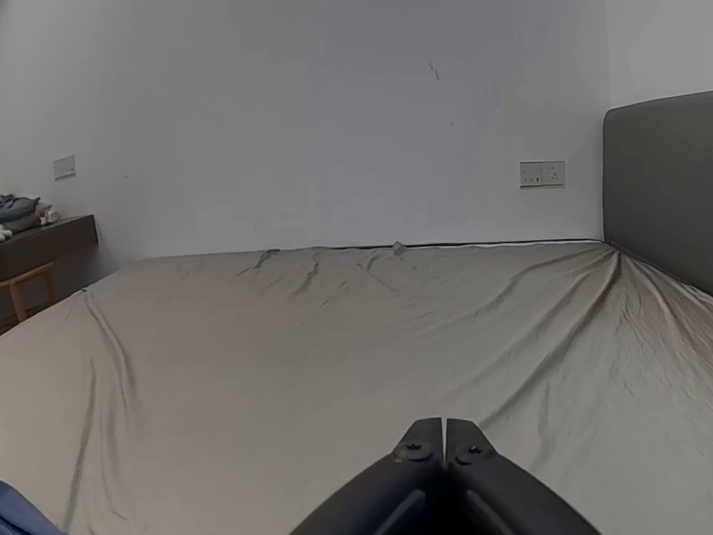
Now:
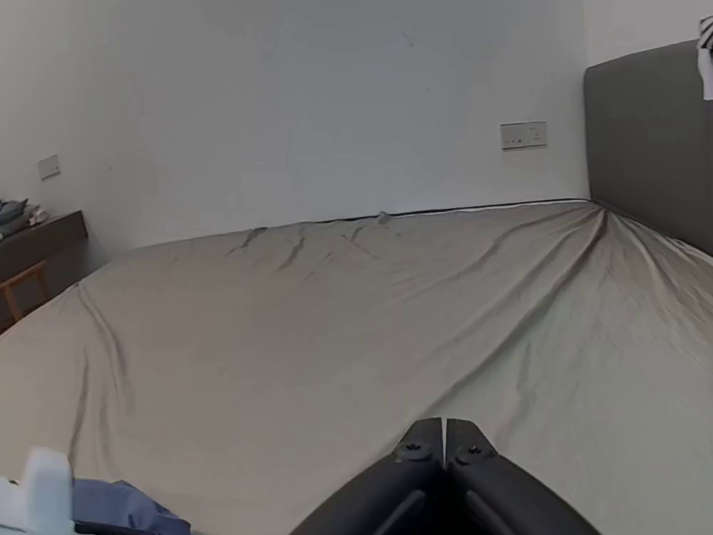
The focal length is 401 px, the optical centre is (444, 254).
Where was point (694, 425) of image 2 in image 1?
[708, 472]
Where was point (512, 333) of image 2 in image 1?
[531, 375]
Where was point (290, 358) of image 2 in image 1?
[306, 388]
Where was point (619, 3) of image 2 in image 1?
[642, 48]
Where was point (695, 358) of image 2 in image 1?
[709, 406]
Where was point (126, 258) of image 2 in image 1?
[135, 268]
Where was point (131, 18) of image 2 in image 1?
[159, 28]
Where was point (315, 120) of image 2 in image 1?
[336, 147]
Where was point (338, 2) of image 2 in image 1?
[366, 30]
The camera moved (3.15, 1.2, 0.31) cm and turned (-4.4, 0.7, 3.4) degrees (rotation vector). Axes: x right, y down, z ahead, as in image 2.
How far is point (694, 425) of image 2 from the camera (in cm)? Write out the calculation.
Same point in image 1: (708, 472)
Lens distortion: too large to triangulate
Estimated depth ≈ 39.1 cm
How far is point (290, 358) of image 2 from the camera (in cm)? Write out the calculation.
Same point in image 1: (306, 388)
Lens distortion: too large to triangulate
Estimated depth ≈ 60.1 cm
